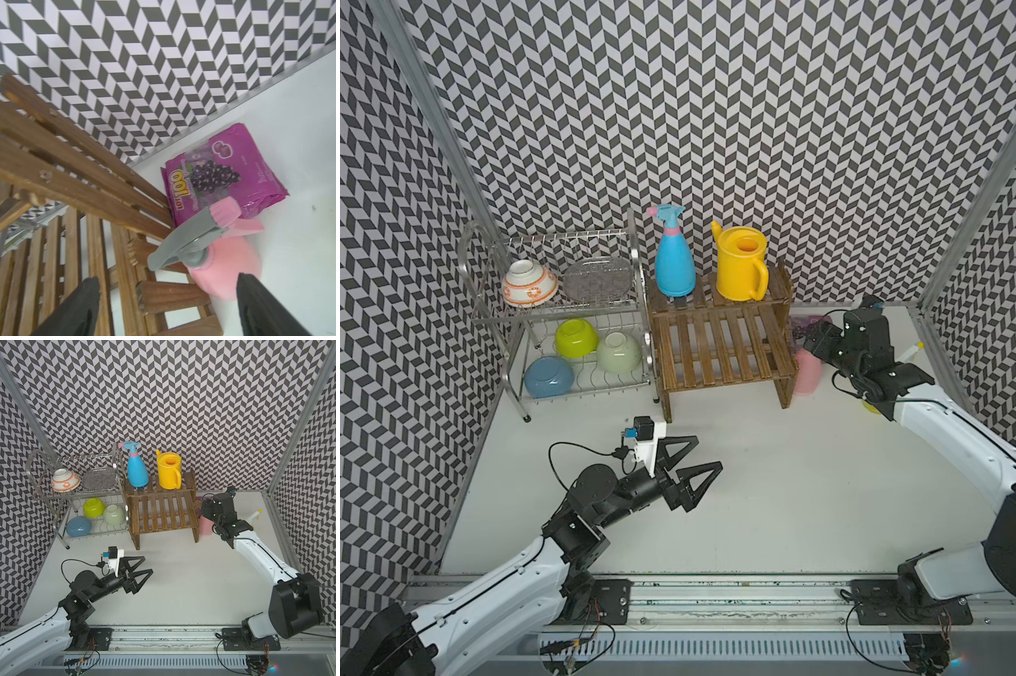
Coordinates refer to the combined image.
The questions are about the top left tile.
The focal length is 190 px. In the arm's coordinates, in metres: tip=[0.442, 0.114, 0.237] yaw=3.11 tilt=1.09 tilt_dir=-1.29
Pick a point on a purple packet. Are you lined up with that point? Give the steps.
Purple packet: pixel (221, 174)
Spot straight below the gripper: (225, 291)
Gap right in the image ≈ 0.012 m, ignoring height (the point only appears left of the landing spot because of the viewpoint)
Gap up in the image ≈ 0.148 m
Image right, in the arm's axes = (cos(yaw), sin(yaw)) = (cos(3.11), sin(3.11)) = (-1.000, 0.032)
Image up, in the arm's axes = (-sin(yaw), cos(yaw)) = (-0.032, -1.000)
Move = gap right · image right + gap up · image up = 0.012 · (-1.000, 0.032) + 0.148 · (-0.032, -1.000) = (-0.017, -0.148) m
Goal = tip + move = (0.442, 0.114) + (-0.017, -0.148) = (0.425, -0.034) m
Length of the move = √((-0.017)² + (-0.148)²) = 0.149 m
Lined up (within 0.02 m)? 0.149 ≥ 0.02, so no
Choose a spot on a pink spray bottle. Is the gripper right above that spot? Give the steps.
Pink spray bottle: pixel (230, 270)
Spot straight below the gripper: (225, 291)
Gap right in the image ≈ 0.009 m
Gap up in the image ≈ 0.017 m
Image right, in the arm's axes = (cos(yaw), sin(yaw)) = (cos(3.11), sin(3.11)) = (-1.000, 0.032)
Image up, in the arm's axes = (-sin(yaw), cos(yaw)) = (-0.032, -1.000)
Move = gap right · image right + gap up · image up = 0.009 · (-1.000, 0.032) + 0.017 · (-0.032, -1.000) = (-0.010, -0.017) m
Goal = tip + move = (0.442, 0.114) + (-0.010, -0.017) = (0.432, 0.097) m
Length of the move = √((-0.010)² + (-0.017)²) = 0.01972 m
Lined up (within 0.02 m)? 0.01972 < 0.02, so yes
